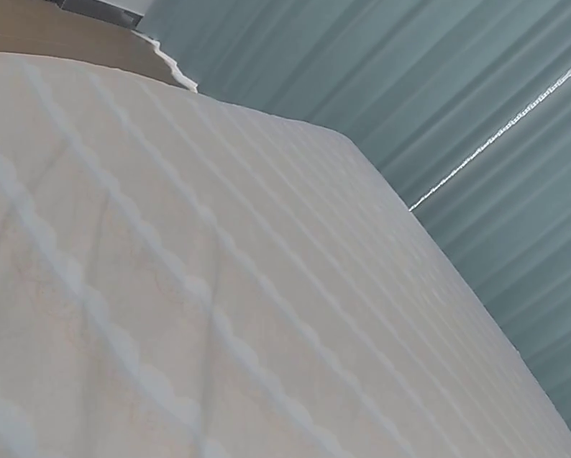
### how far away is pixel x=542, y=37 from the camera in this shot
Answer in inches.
45 inches.

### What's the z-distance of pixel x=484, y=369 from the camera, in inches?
25 inches.

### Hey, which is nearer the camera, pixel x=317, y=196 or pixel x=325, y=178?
Pixel x=317, y=196.

